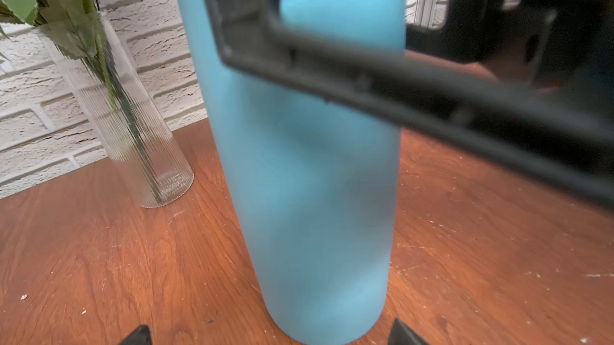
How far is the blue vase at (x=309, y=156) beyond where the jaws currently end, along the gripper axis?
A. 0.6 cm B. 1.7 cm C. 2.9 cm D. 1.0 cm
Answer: C.
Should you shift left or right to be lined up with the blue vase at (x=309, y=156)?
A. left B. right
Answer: B.
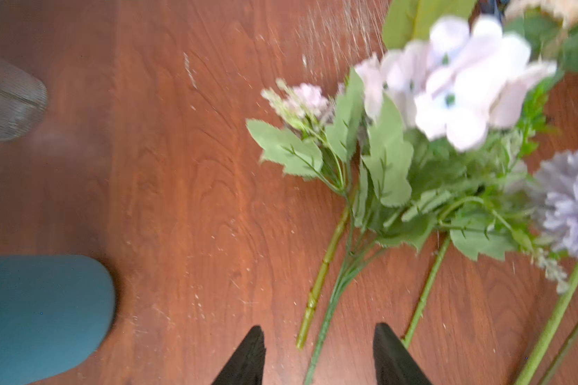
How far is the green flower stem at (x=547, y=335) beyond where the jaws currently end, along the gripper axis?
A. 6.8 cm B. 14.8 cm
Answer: A.
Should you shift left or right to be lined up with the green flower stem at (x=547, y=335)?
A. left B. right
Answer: B.
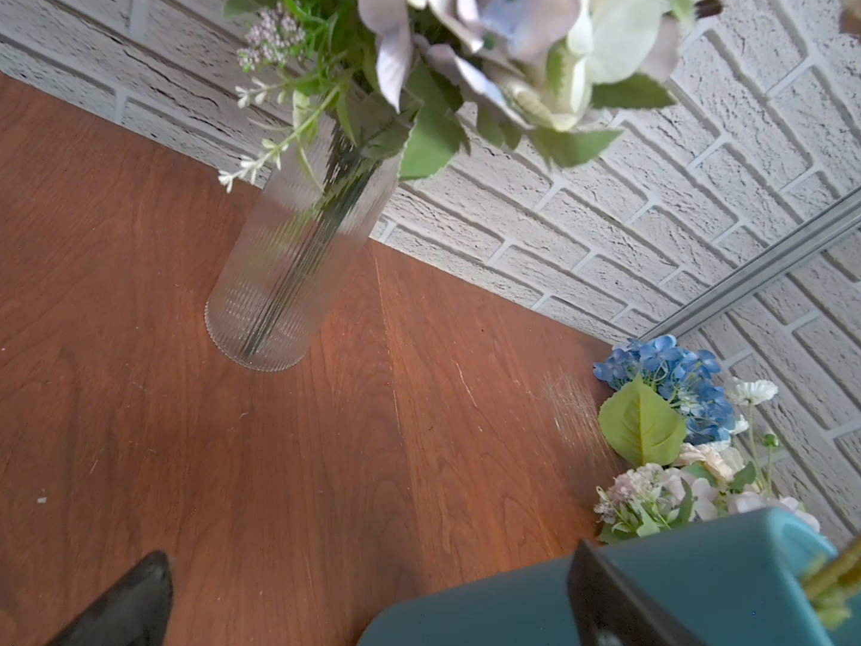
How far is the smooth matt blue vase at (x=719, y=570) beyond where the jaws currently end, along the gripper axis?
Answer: 0.9 cm
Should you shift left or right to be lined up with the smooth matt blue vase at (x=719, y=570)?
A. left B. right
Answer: B.
